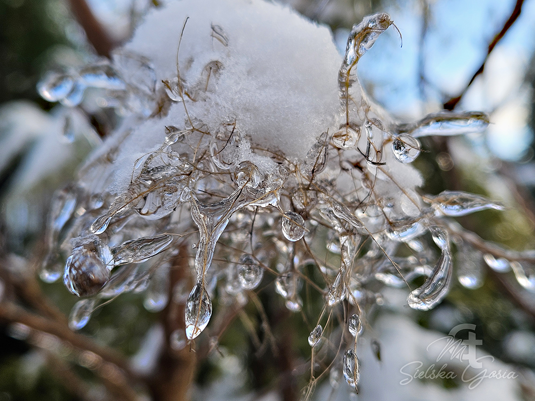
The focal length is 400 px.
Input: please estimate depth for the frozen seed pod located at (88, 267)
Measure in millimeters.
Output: 64mm.
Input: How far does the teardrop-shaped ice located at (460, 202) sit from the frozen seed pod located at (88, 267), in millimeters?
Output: Straight line: 76mm.
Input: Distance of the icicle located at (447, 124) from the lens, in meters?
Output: Roughly 0.086m from the viewpoint.
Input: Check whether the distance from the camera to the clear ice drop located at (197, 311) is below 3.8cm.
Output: No
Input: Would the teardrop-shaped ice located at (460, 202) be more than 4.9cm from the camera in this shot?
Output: Yes
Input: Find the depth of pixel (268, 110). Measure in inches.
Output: About 3.2in from the camera.
